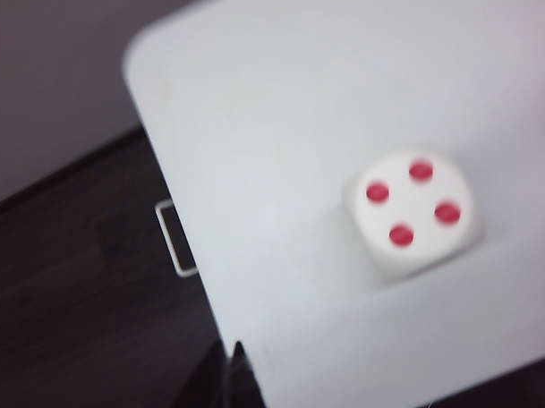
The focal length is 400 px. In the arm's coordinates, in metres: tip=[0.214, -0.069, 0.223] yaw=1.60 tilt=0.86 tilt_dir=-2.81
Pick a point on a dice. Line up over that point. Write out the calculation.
Dice: at (413, 210)
Where the gripper would land: (358, 333)
Error right in the image ≈ 0.049 m
Error up in the image ≈ 0.081 m
Image right, in the arm's axes = (cos(yaw), sin(yaw)) = (cos(1.60), sin(1.60)) = (-0.029, 1.000)
Image up, in the arm's axes = (-sin(yaw), cos(yaw)) = (-1.000, -0.029)
Move = error right × image right + error up × image up = 0.049 × (-0.029, 1.000) + 0.081 × (-1.000, -0.029) = (-0.082, 0.047) m
Goal = tip + move = (0.214, -0.069) + (-0.082, 0.047) = (0.132, -0.022) m
Distance to move = √((-0.082)² + 0.047²) = 0.095 m
Lined up before the move (within 0.02 m)? 0.095 ≥ 0.02, so no
